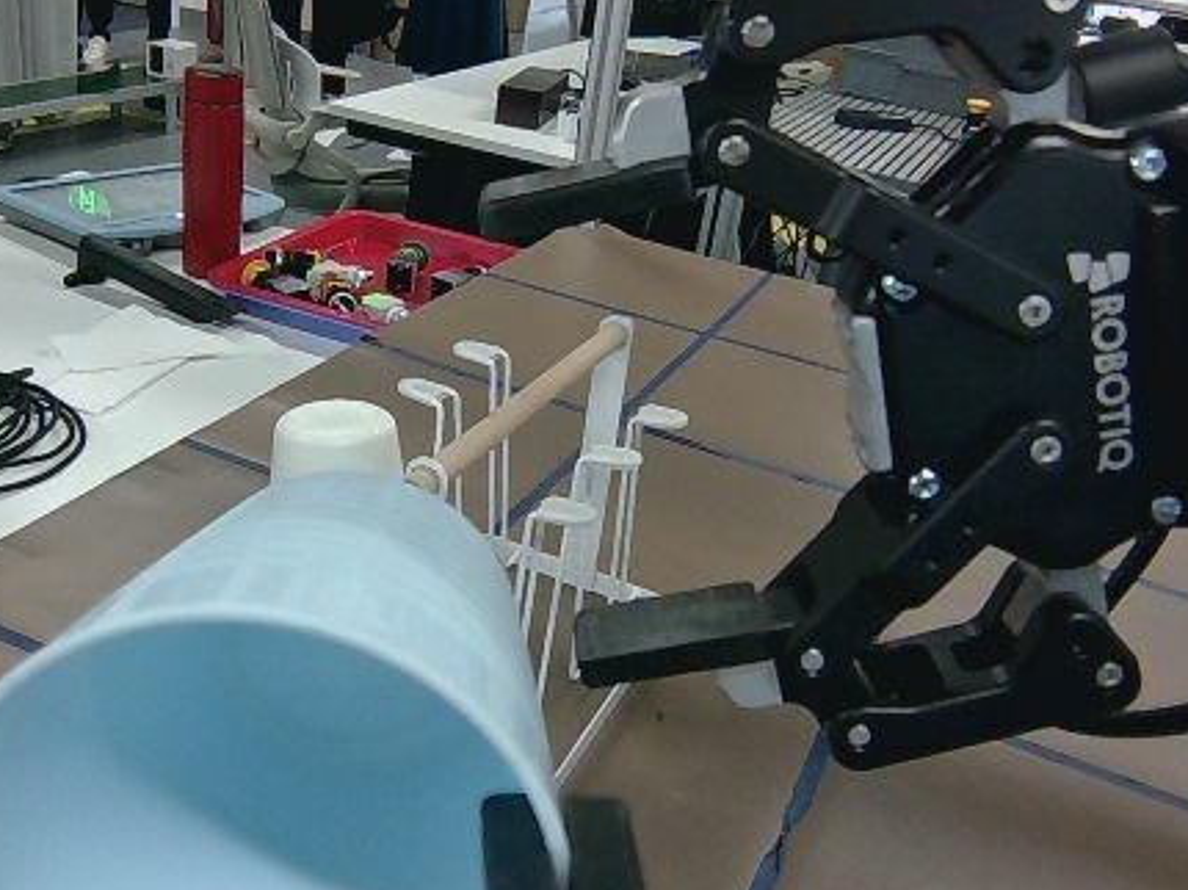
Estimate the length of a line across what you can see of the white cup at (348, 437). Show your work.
Real span ~ 5.7 cm
Opposite edges: (275, 442), (396, 434)
Apparent span = sqrt((396 - 275)**2 + (442 - 434)**2) = 121 px
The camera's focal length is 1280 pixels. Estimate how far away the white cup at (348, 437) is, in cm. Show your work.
Depth = focal length * real span / apparent span = 1280 * 5.7 / 121 = 60.3 cm
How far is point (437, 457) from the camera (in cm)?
54.8
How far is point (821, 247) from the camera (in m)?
0.230
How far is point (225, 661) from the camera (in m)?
0.217
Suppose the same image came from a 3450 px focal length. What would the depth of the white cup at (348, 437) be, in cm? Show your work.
Depth = focal length * real span / apparent span = 3450 * 5.7 / 121 = 162.5 cm
